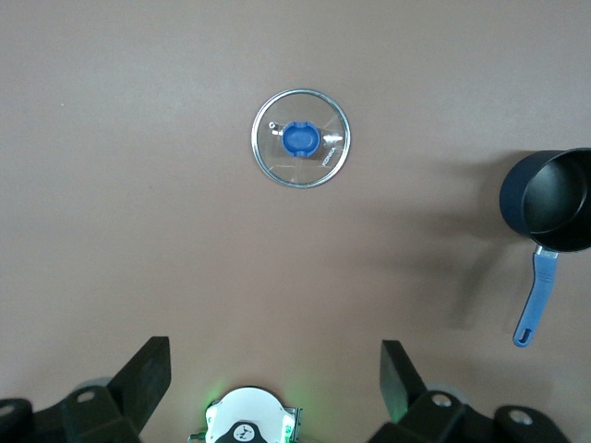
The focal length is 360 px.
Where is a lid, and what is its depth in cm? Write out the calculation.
Location: (300, 128)
Edges: (300, 89), (300, 187)
Size in pixels = 187 − 89 = 98 px
Real size ≈ 17.1 cm
Distance = focal length × real size / size in pixels = 360 × 17.1 / 98 = 62.8 cm
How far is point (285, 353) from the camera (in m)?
0.73
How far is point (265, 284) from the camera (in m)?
0.70
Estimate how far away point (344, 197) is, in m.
0.66
